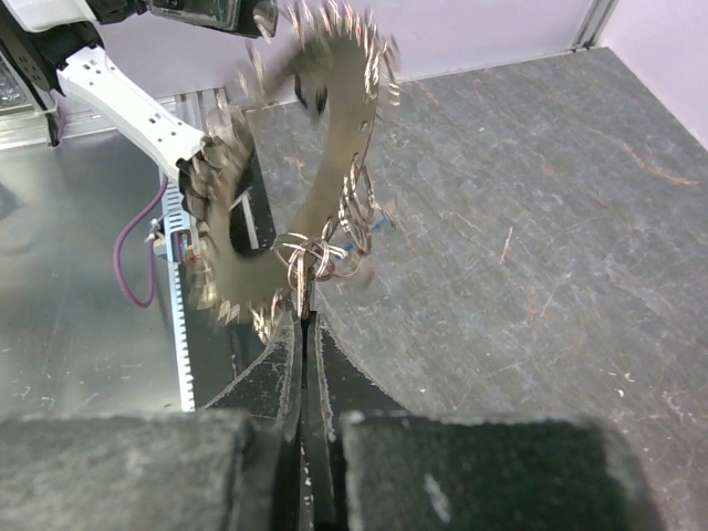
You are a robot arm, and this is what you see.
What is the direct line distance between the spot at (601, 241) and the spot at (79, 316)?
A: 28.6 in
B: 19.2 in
A
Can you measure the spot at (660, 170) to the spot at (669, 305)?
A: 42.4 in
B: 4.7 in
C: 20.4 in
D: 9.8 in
D
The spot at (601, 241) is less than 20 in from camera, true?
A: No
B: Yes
A
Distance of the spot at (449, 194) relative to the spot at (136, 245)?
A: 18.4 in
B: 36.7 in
A
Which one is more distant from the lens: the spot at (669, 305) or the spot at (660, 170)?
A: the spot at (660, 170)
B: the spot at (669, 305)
A
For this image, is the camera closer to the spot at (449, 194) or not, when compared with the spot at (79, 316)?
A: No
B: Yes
A
